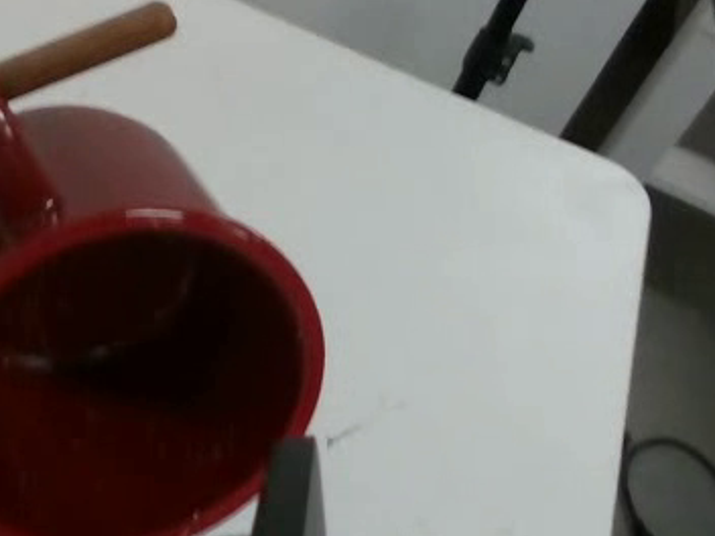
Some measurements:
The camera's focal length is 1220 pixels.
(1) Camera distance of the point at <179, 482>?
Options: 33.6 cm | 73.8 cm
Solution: 33.6 cm
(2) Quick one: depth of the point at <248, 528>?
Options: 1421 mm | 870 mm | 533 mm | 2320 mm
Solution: 533 mm
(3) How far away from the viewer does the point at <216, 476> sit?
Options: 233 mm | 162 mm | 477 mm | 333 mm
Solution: 333 mm
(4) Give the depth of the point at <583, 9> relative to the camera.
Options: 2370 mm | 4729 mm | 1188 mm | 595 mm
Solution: 1188 mm
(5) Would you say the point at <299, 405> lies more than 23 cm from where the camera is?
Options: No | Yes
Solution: Yes
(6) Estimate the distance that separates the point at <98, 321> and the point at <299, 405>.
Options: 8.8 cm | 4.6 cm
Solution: 8.8 cm
